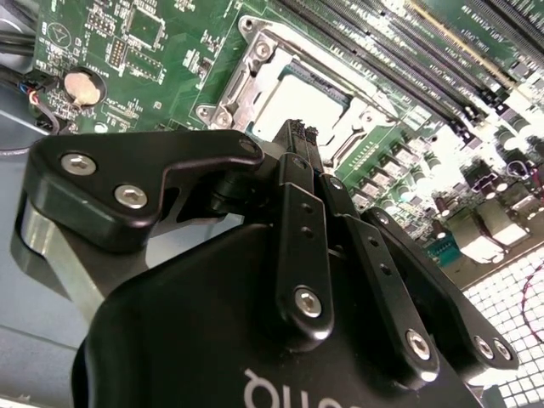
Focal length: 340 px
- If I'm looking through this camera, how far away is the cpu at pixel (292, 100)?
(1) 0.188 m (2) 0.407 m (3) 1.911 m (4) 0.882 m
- 1
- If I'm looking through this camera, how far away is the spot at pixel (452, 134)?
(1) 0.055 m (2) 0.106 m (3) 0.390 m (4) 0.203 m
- 4
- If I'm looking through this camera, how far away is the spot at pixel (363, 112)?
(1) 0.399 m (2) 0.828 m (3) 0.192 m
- 3
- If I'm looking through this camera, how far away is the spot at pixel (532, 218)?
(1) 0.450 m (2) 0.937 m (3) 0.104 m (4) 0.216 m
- 4
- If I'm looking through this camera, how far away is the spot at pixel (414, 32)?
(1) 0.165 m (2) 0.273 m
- 1
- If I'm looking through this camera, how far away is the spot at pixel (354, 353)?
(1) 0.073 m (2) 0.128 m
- 1
